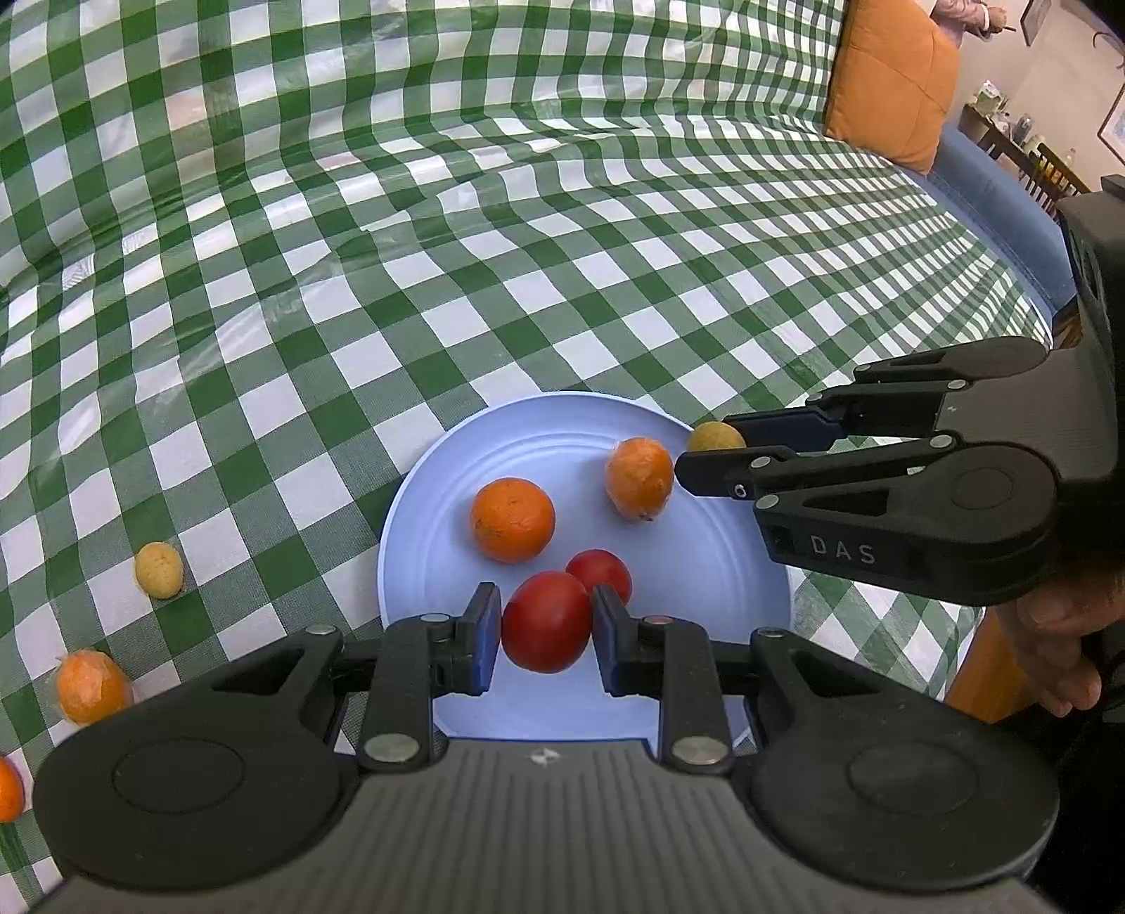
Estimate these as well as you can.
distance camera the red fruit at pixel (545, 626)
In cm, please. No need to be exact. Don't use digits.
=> fourteen centimetres
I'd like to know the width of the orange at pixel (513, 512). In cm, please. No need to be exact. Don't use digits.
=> four centimetres
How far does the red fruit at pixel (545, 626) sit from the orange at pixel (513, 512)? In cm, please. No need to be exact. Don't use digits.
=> nine centimetres
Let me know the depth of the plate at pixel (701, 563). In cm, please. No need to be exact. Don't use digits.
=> twenty-seven centimetres
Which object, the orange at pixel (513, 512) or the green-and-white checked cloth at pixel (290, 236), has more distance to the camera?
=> the green-and-white checked cloth
